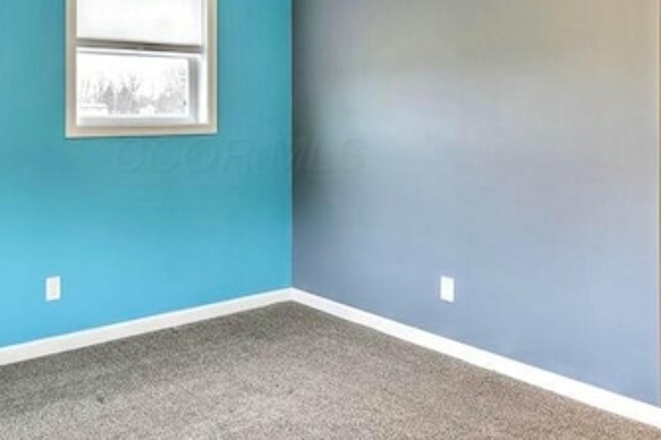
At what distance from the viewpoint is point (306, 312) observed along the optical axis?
175 inches

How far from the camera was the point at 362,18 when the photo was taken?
402cm

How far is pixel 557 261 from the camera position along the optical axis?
10.9 ft

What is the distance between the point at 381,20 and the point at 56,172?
80.9 inches

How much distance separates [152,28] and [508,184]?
2.19m

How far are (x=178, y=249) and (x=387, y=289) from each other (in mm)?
1272

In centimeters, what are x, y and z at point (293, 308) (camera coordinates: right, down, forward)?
(-26, 58, 452)

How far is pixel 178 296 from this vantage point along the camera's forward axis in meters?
4.08

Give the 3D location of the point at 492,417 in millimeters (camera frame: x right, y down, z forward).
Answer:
(662, 819, 3044)

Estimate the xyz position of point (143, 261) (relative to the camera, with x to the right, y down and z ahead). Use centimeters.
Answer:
(-111, 24, 388)

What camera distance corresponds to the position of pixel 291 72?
453 centimetres

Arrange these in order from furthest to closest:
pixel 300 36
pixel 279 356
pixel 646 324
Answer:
pixel 300 36
pixel 279 356
pixel 646 324

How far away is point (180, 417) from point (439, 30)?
2352mm

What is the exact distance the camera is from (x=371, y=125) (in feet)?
13.3

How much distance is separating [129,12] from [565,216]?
2.57 metres

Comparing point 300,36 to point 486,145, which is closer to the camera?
point 486,145

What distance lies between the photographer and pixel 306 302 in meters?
4.62

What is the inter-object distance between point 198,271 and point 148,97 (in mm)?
1122

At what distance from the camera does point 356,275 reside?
14.0 ft

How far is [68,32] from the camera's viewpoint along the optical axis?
3.38m

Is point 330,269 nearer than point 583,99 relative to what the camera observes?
No

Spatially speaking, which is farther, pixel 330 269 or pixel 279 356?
pixel 330 269

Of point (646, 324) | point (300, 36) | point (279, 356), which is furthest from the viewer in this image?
point (300, 36)
